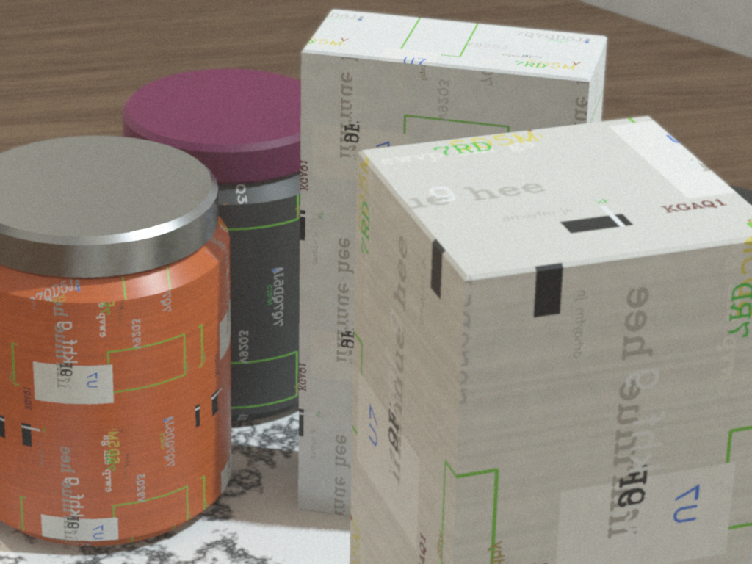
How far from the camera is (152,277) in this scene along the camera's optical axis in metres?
0.709

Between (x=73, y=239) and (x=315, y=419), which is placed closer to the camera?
(x=73, y=239)

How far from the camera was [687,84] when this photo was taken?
12.075ft

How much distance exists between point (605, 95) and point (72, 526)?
295.3cm

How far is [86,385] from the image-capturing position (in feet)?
2.345

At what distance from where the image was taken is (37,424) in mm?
724

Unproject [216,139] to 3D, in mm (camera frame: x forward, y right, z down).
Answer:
(777, -54, -49)

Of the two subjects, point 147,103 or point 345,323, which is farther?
point 147,103

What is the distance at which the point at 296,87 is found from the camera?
0.821 meters

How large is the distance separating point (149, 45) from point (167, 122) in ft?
9.938

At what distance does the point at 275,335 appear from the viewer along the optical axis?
80.5 cm

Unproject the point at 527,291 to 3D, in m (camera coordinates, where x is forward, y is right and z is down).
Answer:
(0.475, 0.032, 0.002)

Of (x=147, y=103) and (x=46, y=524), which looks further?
(x=147, y=103)

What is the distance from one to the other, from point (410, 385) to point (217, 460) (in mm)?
256

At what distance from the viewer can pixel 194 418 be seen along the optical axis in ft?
2.426

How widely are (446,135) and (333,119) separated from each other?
0.036 meters

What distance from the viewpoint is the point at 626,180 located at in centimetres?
51.4

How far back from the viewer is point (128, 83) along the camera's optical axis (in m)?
3.635

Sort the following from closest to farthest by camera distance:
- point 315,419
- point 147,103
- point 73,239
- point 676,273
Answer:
point 676,273
point 73,239
point 315,419
point 147,103

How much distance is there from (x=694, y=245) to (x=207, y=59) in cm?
328.6

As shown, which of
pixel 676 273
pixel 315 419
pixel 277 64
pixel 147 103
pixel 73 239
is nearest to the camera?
pixel 676 273

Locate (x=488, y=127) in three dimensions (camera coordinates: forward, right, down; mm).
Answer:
(693, 34, -47)

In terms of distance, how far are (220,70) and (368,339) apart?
1.031 ft
